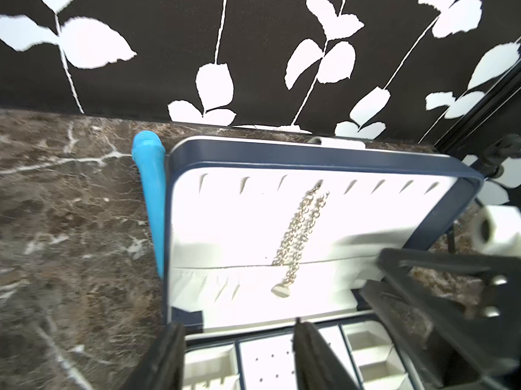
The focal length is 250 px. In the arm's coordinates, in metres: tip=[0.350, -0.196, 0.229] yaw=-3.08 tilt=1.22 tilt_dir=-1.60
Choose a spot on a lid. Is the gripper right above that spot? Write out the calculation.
Lid: pixel (238, 184)
Spot straight below the gripper: (192, 387)
Gap right in the image ~ 0.004 m
Gap up in the image ~ 0.087 m
Image right, in the arm's axes = (cos(yaw), sin(yaw)) = (cos(-3.08), sin(-3.08)) = (-0.998, -0.062)
Image up, in the arm's axes = (-sin(yaw), cos(yaw)) = (0.062, -0.998)
Move = gap right * image right + gap up * image up = 0.004 * (-0.998, -0.062) + 0.087 * (0.062, -0.998) = (0.001, -0.087) m
Target = tip + move = (0.350, -0.196) + (0.001, -0.087) = (0.351, -0.283) m
Length of the move = sqrt(0.001**2 + (-0.087)**2) = 0.087 m
Lined up (within 0.02 m)? 0.087 >= 0.02, so no
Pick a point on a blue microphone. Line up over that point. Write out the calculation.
Blue microphone: pixel (147, 150)
Spot straight below the gripper: (192, 387)
Gap right in the image ~ -0.096 m
Gap up in the image ~ 0.266 m
Image right, in the arm's axes = (cos(yaw), sin(yaw)) = (cos(-3.08), sin(-3.08)) = (-0.998, -0.062)
Image up, in the arm's axes = (-sin(yaw), cos(yaw)) = (0.062, -0.998)
Move = gap right * image right + gap up * image up = -0.096 * (-0.998, -0.062) + 0.266 * (0.062, -0.998) = (0.112, -0.260) m
Target = tip + move = (0.350, -0.196) + (0.112, -0.260) = (0.462, -0.456) m
Length of the move = sqrt(0.112**2 + (-0.260)**2) = 0.283 m
Lined up already (within 0.02 m)? 0.283 >= 0.02, so no
